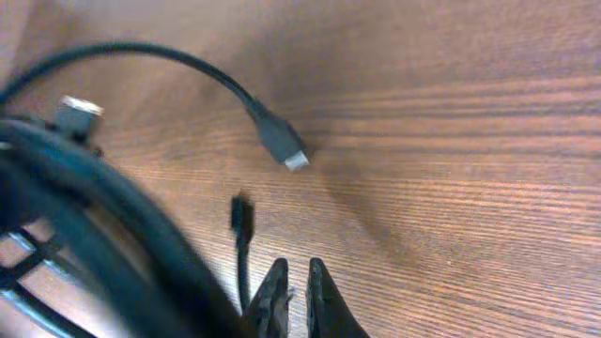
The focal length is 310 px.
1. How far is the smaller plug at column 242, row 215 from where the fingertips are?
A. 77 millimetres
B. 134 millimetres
B
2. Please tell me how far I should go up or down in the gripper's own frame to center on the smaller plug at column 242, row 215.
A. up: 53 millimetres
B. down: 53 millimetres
B
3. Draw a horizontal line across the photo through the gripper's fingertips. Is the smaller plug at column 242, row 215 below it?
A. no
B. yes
A
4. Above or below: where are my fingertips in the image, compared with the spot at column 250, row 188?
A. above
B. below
B
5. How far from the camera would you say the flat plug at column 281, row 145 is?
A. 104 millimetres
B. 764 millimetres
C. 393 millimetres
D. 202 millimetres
D
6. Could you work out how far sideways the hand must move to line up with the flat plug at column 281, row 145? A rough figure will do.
left: 12 millimetres
